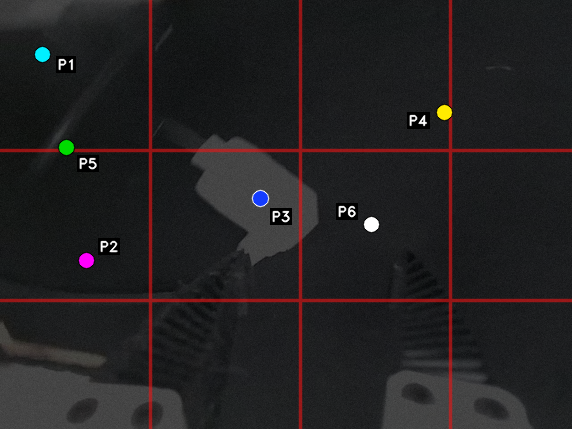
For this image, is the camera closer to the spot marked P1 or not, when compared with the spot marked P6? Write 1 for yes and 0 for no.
1
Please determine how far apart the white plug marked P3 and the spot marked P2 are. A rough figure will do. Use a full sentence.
Measured in 3D, the distance from the white plug marked P3 to the spot marked P2 is 92 millimeters.
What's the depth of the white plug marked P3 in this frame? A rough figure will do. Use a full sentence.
The white plug marked P3 sits 190 millimeters from the camera.
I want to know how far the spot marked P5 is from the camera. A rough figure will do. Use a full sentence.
The z-distance from the camera to the spot marked P5 is 180 millimeters.
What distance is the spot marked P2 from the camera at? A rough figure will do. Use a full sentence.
Measured from the camera, the spot marked P2 is 201 millimeters away.
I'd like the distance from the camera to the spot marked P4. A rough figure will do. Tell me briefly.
The spot marked P4 sits 184 millimeters from the camera.
